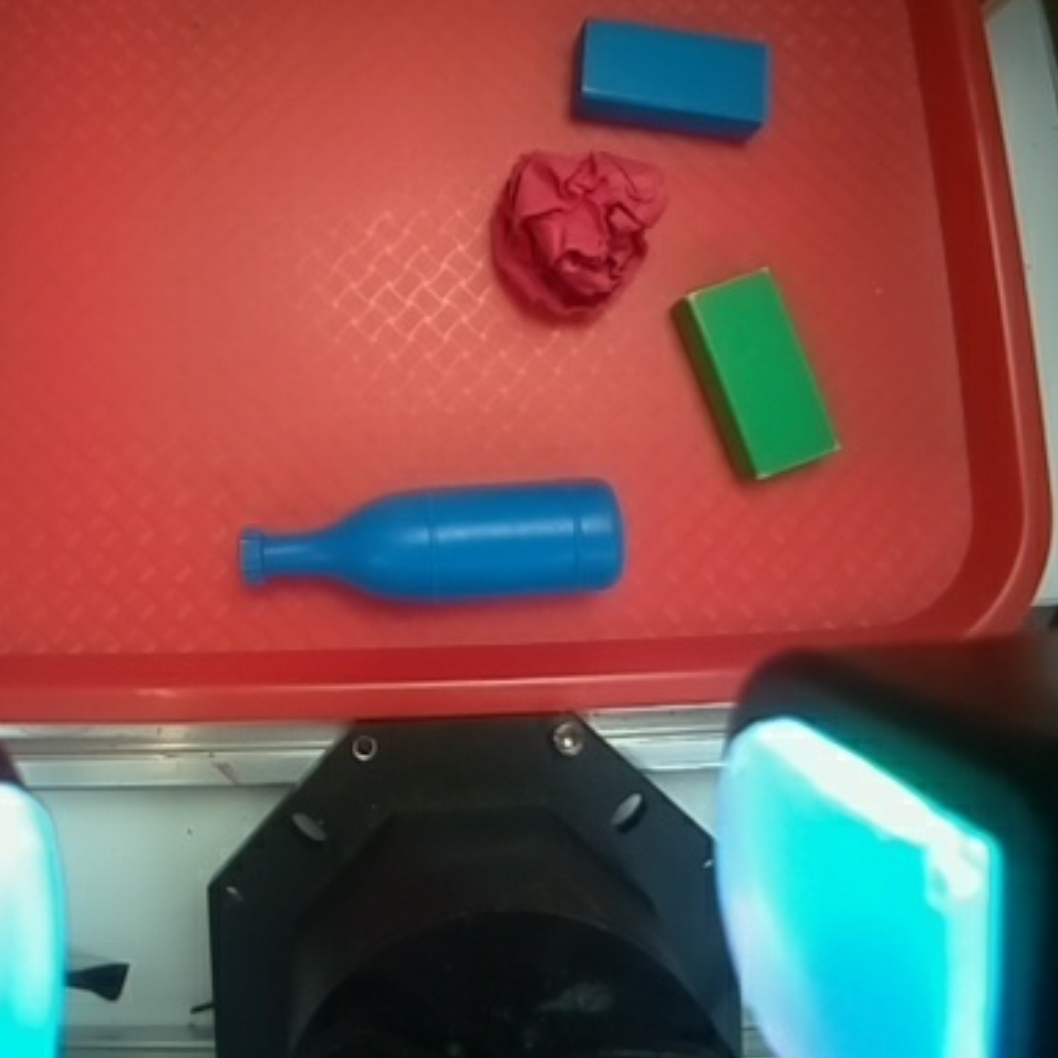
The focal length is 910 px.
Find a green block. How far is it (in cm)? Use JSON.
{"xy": [759, 376], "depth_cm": 27.9}
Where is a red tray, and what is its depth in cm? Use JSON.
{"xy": [389, 670], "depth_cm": 27.3}
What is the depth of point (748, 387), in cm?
27.9
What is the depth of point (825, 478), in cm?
29.0
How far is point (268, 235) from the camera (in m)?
0.30
